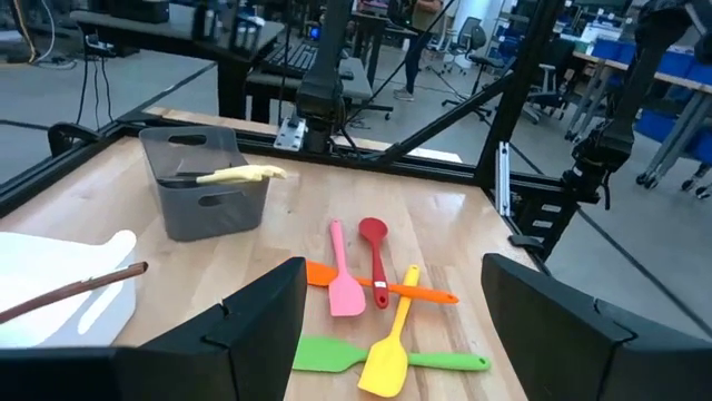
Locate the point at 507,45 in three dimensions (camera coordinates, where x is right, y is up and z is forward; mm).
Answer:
(2121, 2265, 5092)

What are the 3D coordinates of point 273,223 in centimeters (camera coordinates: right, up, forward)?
(-12.3, -2.7, 51.8)

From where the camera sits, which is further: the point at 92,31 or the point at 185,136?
the point at 92,31

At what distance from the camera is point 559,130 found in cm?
483.5

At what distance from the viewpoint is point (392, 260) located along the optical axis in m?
0.496

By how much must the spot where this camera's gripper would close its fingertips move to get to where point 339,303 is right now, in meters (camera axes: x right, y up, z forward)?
(-0.030, -0.086, 0.274)

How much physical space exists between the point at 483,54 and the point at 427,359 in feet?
18.645

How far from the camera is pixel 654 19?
23.99 inches

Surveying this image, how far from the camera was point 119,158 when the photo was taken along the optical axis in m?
0.592

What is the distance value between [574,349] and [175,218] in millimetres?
444

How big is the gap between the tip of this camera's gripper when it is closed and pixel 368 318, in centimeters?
30.7

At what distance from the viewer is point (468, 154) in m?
3.438

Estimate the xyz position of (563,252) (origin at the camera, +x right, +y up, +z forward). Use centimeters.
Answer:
(132.8, -31.0, 232.4)

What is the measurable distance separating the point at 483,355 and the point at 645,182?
4.294 m

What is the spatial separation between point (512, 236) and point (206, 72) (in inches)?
166.62

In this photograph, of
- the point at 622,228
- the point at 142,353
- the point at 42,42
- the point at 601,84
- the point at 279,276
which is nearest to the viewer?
the point at 142,353

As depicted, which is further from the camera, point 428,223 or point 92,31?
point 92,31

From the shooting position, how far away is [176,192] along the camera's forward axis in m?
0.406

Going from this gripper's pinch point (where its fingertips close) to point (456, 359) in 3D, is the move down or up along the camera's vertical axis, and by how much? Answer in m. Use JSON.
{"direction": "down", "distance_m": 0.136}

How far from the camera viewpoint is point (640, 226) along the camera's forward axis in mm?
2829

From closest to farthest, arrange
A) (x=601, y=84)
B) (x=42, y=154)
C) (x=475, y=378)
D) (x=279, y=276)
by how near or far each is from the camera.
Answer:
(x=279, y=276) < (x=475, y=378) < (x=42, y=154) < (x=601, y=84)

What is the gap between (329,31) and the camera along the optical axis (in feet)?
2.132

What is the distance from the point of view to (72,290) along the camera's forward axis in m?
0.262

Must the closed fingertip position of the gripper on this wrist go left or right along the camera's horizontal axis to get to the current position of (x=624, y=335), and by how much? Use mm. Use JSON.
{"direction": "right", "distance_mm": 34}

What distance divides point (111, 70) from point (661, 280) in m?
4.923

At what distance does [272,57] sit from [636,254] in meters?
2.689

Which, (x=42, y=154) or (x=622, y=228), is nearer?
(x=42, y=154)
